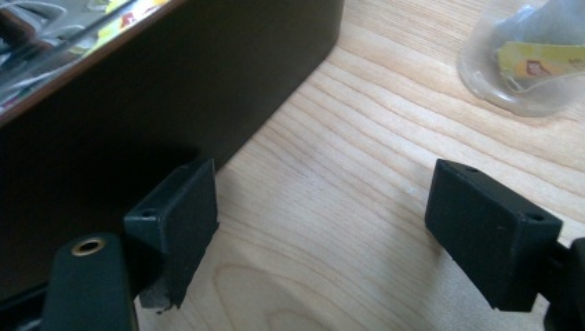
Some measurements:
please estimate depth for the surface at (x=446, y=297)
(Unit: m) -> The surface at (x=446, y=297) is at a depth of 0.092m.
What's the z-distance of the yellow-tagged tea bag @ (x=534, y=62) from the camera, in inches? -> From where the picture was taken, the yellow-tagged tea bag @ (x=534, y=62) is about 4.5in away.
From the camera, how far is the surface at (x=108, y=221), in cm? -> The camera is separated from the surface at (x=108, y=221) by 7.2cm.
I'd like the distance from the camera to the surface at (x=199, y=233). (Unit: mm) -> The z-distance from the camera to the surface at (x=199, y=233) is 74mm.
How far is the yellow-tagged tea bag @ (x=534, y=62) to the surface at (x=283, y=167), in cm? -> A string stretched from the yellow-tagged tea bag @ (x=534, y=62) to the surface at (x=283, y=167) would measure 10.5cm.
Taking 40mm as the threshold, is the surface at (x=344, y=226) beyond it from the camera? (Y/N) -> Y
